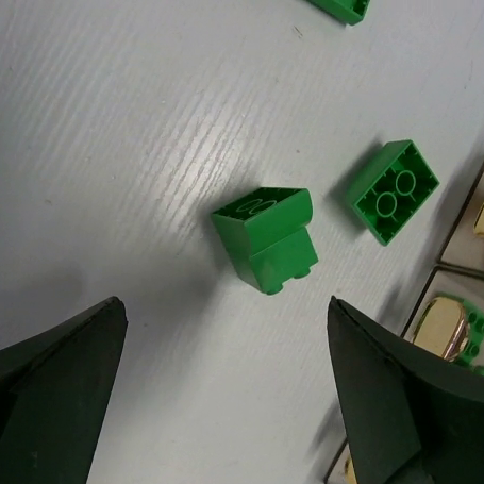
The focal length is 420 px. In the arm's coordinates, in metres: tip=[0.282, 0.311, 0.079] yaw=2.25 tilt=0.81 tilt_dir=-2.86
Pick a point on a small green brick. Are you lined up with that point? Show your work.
Small green brick: at (393, 186)
Spot straight below the gripper: (182, 275)
Offset right in the picture ≈ 0.107 m
Offset up in the picture ≈ 0.045 m
Picture right, in the arm's axes = (cos(yaw), sin(yaw)) = (cos(2.25), sin(2.25)) = (-0.628, 0.778)
Picture up, in the arm's axes = (-sin(yaw), cos(yaw)) = (-0.778, -0.628)
Move = offset right × picture right + offset up × picture up = 0.107 × (-0.628, 0.778) + 0.045 × (-0.778, -0.628) = (-0.102, 0.055) m
New position = tip + move = (0.282, 0.311) + (-0.102, 0.055) = (0.180, 0.366) m
Length of the move = √((-0.102)² + 0.055²) = 0.116 m
Lined up (within 0.02 m)? 0.116 ≥ 0.02, so no
